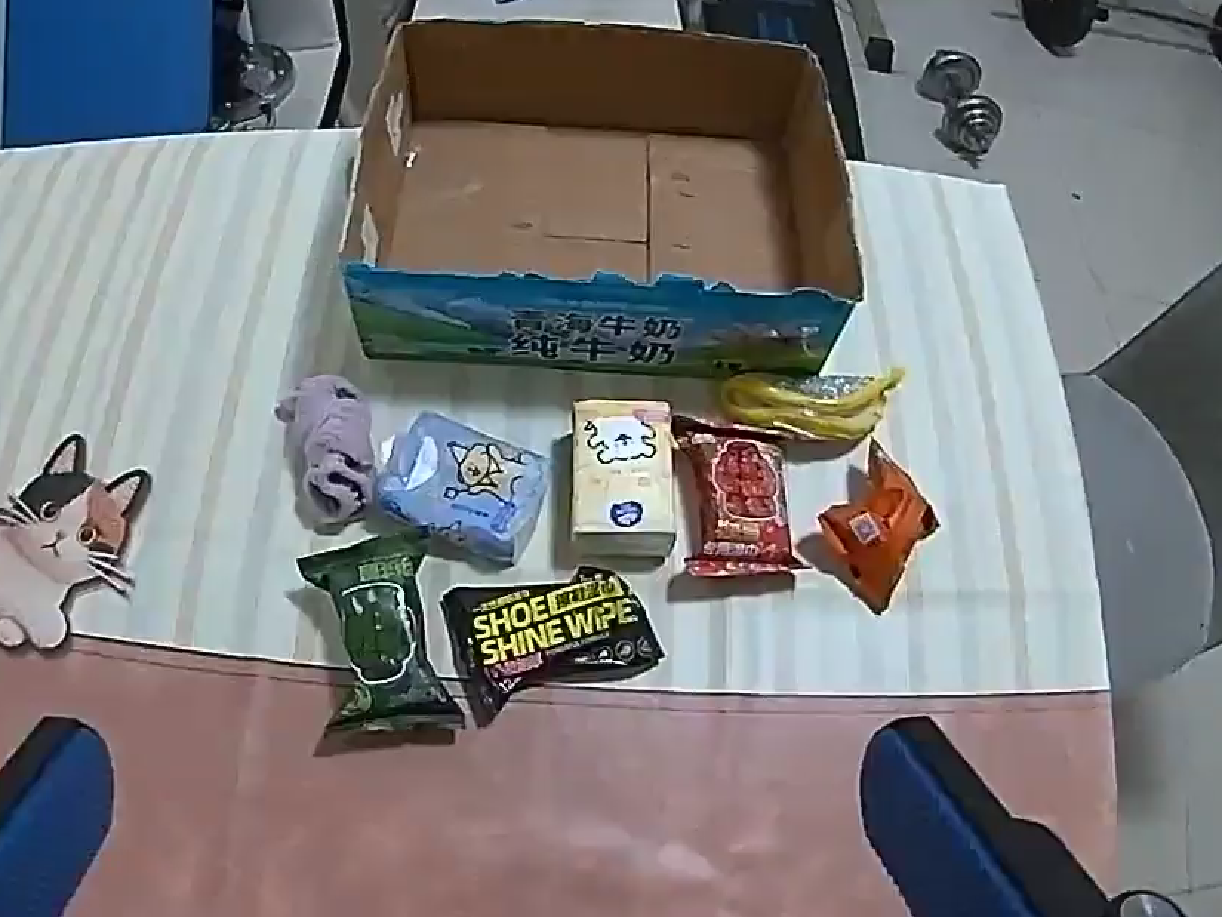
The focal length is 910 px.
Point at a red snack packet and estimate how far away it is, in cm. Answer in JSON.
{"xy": [739, 499], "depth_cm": 57.0}
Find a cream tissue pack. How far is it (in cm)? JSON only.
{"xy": [624, 485], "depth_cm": 56.0}
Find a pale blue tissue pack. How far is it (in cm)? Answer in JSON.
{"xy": [461, 485], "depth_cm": 57.4}
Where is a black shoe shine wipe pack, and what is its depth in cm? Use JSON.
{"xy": [557, 625], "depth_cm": 54.1}
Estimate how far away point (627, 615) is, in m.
0.546
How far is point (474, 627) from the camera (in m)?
0.544
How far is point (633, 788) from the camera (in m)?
0.519
